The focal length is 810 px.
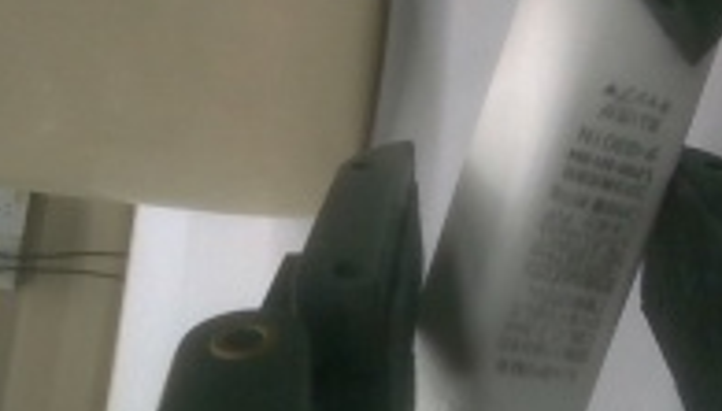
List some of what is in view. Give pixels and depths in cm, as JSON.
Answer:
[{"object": "cup", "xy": [131, 31], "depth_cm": 18.4}]

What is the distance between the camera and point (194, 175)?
0.656 feet

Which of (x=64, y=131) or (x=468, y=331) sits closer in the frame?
(x=468, y=331)

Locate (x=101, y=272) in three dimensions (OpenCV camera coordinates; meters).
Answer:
(-0.461, 0.118, 1.527)

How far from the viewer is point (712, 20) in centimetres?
7.8

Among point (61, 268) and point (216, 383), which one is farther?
point (61, 268)

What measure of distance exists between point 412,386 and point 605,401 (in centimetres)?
6.5

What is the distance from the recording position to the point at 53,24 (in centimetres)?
17.6

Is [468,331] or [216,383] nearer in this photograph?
[216,383]

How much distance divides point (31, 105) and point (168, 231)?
0.20 metres

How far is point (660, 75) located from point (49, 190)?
0.15 metres

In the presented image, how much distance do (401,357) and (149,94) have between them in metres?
0.13

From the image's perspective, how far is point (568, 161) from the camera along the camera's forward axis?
0.09 m

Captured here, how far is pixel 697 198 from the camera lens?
0.09m

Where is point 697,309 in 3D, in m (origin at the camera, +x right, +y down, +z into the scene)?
(0.034, 0.010, 0.077)

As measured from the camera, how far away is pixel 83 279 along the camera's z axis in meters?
1.52

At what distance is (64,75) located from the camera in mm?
178

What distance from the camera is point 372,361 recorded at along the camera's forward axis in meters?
0.07
